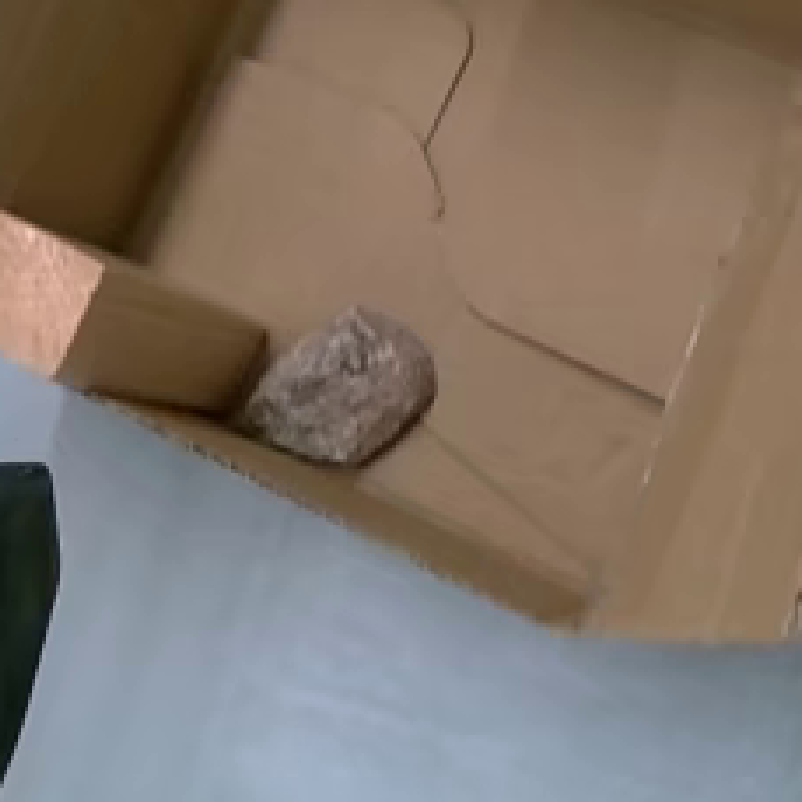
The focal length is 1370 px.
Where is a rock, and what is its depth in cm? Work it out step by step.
Pixel: (351, 386)
Edge pixels: (294, 343), (388, 447)
Span in pixels = √((388 - 294)² + (447 - 343)²) = 140 px
Physical span ≈ 4.8 cm
Distance = focal length × physical span / span in pixels = 1370 × 4.8 / 140 = 47.0 cm
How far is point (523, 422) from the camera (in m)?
0.47
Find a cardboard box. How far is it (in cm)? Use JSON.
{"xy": [180, 47], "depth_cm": 50.4}
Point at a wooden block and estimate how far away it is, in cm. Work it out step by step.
Pixel: (71, 309)
Edge pixels: (53, 375), (106, 253)
Span in pixels = √((106 - 53)² + (375 - 253)²) = 133 px
Physical span ≈ 3.7 cm
Distance = focal length × physical span / span in pixels = 1370 × 3.7 / 133 = 38.1 cm
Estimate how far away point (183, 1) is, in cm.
49.6
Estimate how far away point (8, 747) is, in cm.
9.9
